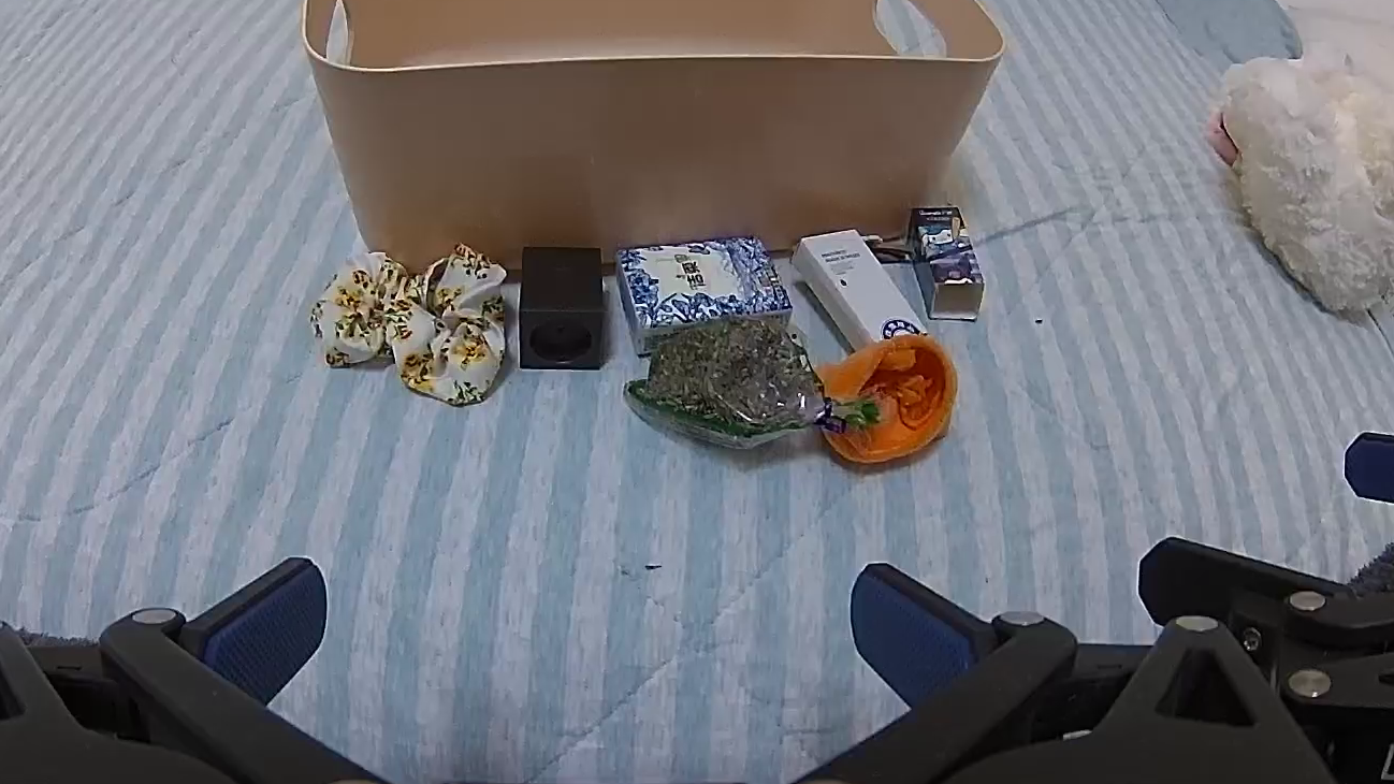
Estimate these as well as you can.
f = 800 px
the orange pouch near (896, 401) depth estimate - 285 millimetres
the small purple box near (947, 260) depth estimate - 324 millimetres
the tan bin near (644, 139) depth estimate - 288 millimetres
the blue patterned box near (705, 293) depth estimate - 314 millimetres
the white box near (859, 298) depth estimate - 312 millimetres
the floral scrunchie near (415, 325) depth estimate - 301 millimetres
